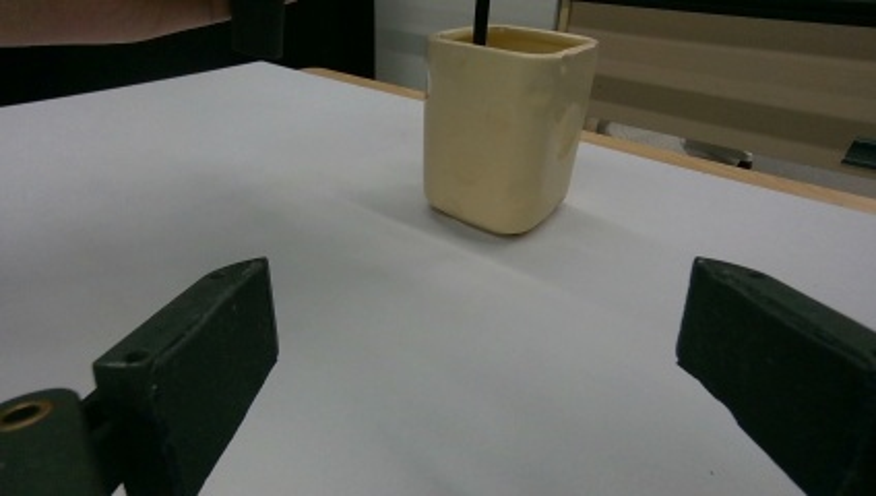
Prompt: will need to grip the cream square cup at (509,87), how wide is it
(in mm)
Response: 93mm.

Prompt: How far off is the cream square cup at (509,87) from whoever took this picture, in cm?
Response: 22.6cm.

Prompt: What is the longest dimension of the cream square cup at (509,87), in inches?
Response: 5.3in.

